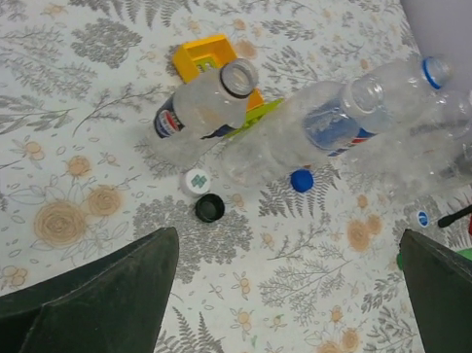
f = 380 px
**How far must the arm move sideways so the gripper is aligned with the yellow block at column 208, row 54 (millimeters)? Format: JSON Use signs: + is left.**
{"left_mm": 105}

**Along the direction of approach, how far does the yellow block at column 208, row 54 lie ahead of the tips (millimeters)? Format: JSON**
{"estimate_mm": 348}

